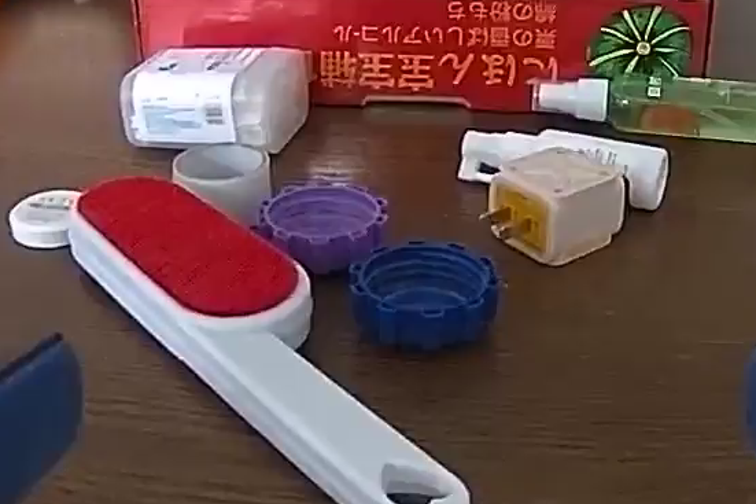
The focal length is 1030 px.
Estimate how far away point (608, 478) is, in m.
0.29
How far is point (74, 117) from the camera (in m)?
0.57
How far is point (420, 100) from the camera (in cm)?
58.7
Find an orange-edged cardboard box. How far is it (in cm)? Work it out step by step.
Location: (402, 6)
Endpoints: (133, 2), (710, 23)
Span in the image = sqrt((710 - 133)^2 + (23 - 2)^2) = 577 px
True span ≈ 32.3 cm
Distance = focal length * true span / span in the image = 1030 * 32.3 / 577 = 57.7 cm
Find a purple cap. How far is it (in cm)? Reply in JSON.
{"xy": [327, 228], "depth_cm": 41.3}
